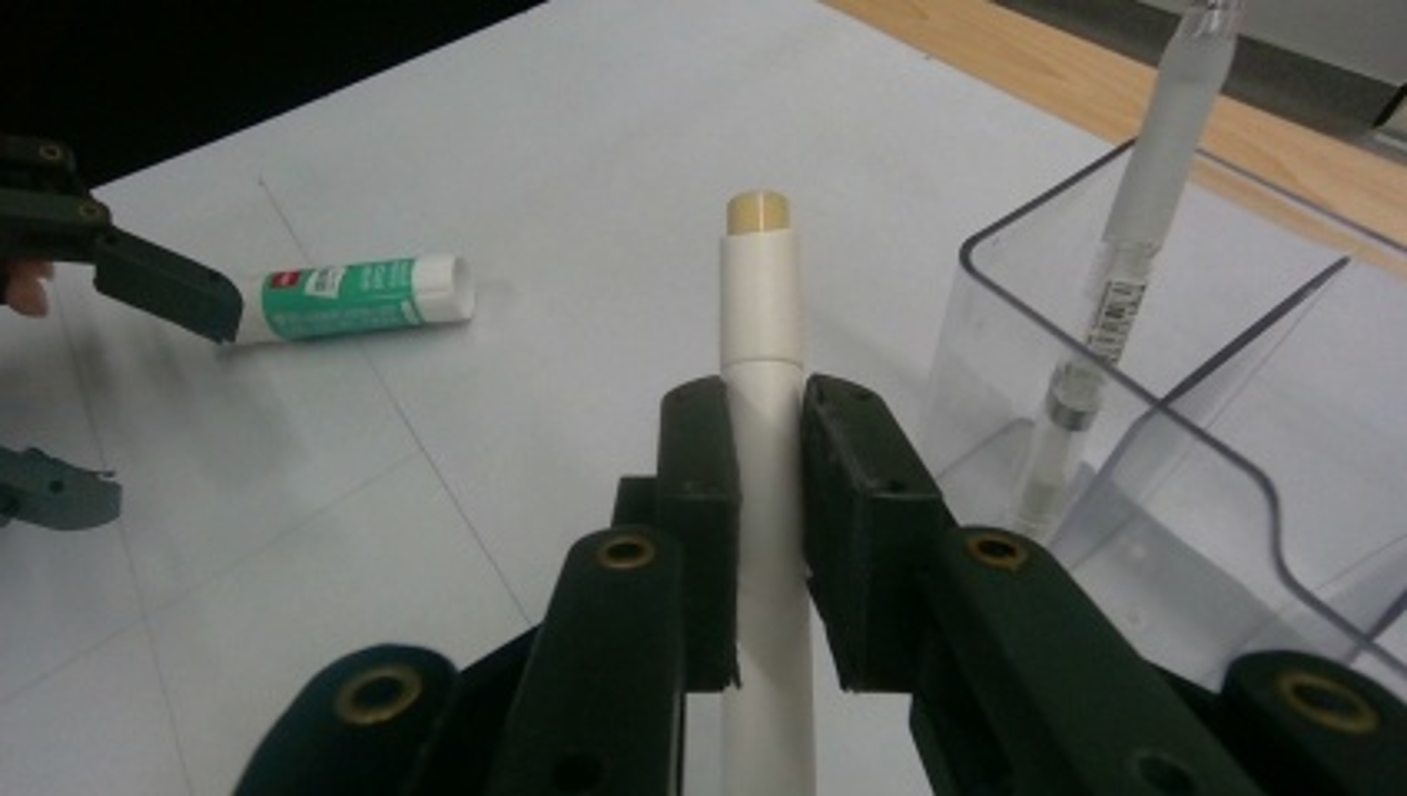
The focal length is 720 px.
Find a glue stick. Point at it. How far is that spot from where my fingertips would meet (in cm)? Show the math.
Where the fingertips would meet: at (758, 452), depth ≈ 11.2 cm
Glue stick: at (413, 290), depth ≈ 25.5 cm
Forward = object depth - fingertip depth = 25.5 - 11.2 = 14.3 cm
Right of the fingertips ≈ -11.1 cm
Down from the fingertips ≈ -4.7 cm
Distance = √(forward² + right² + down²) = √(14.3² + (-11.1)² + (-4.7)²) = 18.7 cm
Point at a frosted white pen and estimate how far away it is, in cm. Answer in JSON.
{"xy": [768, 737], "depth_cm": 8.3}
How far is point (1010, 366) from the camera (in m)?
0.136
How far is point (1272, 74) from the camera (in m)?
1.257
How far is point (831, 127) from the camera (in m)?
0.326
